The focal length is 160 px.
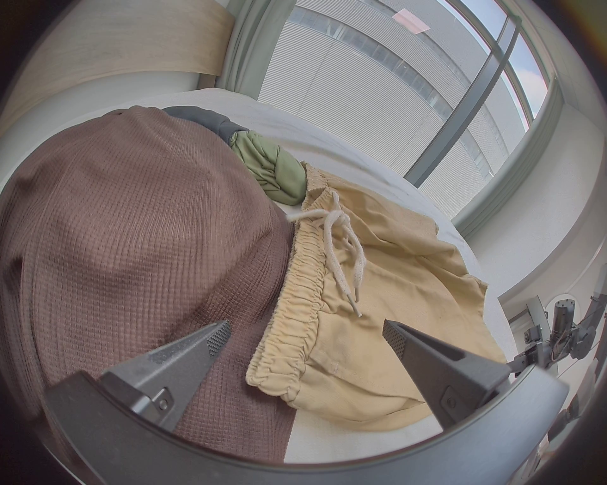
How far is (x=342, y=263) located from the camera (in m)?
0.151

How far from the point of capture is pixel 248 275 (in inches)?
3.82

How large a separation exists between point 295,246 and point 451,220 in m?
2.009

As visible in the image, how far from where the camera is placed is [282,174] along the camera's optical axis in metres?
0.192

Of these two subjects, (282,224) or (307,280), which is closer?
(307,280)

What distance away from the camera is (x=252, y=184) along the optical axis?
140 mm

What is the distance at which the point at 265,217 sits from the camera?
123mm

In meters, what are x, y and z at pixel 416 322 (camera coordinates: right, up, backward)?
(0.142, -0.100, -0.166)

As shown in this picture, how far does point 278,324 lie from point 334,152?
0.526 metres

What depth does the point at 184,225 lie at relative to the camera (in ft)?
0.257

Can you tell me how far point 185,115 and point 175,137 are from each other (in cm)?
10.1

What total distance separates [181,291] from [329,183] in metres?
0.202

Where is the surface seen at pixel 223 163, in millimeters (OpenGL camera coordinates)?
(-73, 73, -132)

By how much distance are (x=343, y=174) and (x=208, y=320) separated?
1.305 feet

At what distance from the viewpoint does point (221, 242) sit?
0.088 m

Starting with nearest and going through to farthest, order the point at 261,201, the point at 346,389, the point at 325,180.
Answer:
the point at 346,389 < the point at 261,201 < the point at 325,180

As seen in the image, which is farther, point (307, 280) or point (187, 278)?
point (307, 280)

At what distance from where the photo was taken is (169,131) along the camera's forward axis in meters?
0.107

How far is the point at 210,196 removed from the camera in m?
0.101

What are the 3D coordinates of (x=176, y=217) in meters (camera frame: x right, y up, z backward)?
(-0.071, 0.014, -0.078)

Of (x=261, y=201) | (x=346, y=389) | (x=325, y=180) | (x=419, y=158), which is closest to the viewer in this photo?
(x=346, y=389)

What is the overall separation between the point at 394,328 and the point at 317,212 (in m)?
0.113

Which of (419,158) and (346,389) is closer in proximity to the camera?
(346,389)
